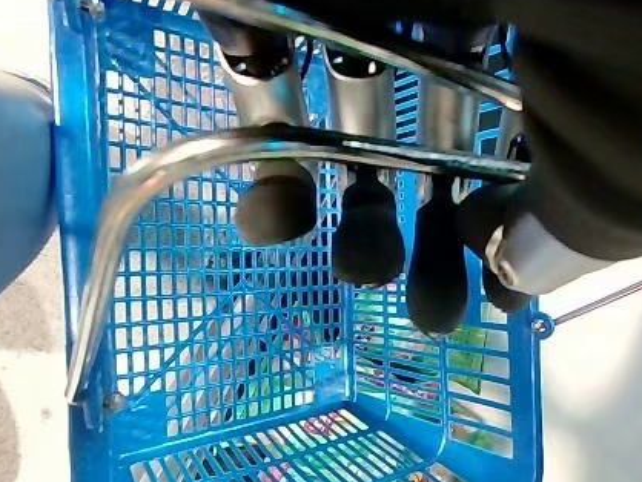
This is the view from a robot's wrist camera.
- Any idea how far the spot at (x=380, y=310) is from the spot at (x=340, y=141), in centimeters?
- 32.5 centimeters
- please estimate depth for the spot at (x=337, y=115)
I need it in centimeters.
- 13.3 centimeters
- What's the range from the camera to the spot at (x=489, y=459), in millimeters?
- 315 millimeters
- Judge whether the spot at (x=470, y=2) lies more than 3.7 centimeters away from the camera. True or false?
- True
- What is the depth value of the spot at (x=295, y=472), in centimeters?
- 33.1 centimeters
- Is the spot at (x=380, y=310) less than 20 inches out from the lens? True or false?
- True
